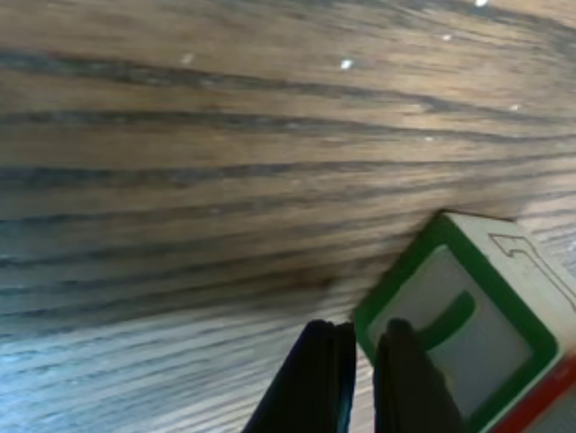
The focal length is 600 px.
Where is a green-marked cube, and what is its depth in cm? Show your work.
Pixel: (498, 310)
Edge pixels: (404, 254), (537, 381)
Size in the image = √((537 - 404)² + (381 - 254)²) = 184 px
Real size ≈ 2.9 cm
Distance = focal length × real size / size in the image = 600 × 2.9 / 184 = 9.5 cm
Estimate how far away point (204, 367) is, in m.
0.094
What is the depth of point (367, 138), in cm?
7.8
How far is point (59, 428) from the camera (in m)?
0.084
